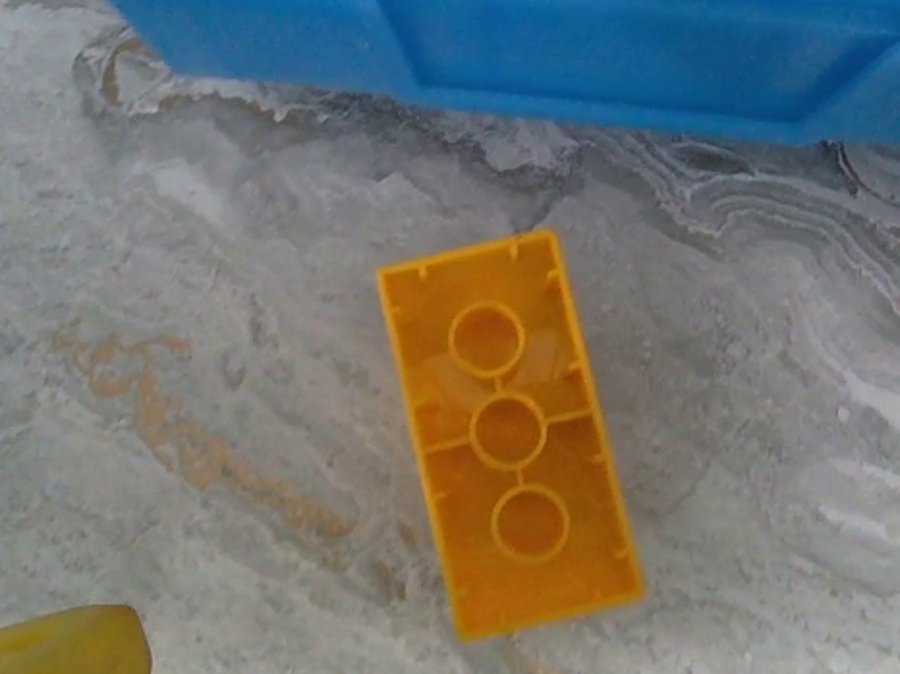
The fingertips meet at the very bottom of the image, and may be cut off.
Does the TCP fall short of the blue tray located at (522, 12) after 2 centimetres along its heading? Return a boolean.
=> True
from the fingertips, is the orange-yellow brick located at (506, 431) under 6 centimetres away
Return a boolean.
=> True
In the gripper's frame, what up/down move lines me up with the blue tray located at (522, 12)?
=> Up 7.0 centimetres
